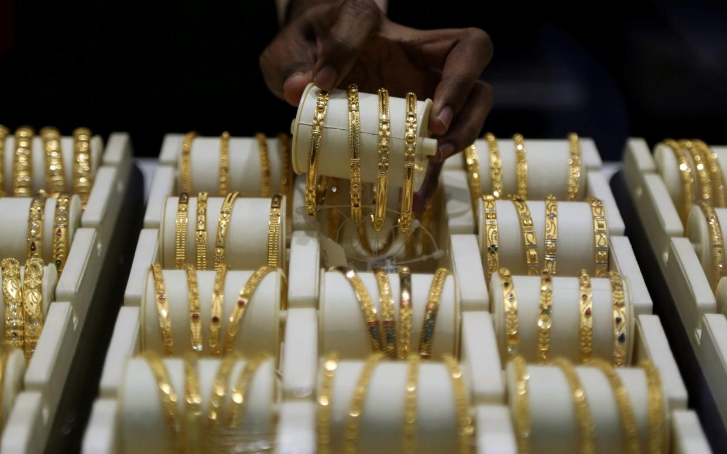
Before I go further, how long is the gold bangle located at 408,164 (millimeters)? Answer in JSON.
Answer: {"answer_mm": 63}
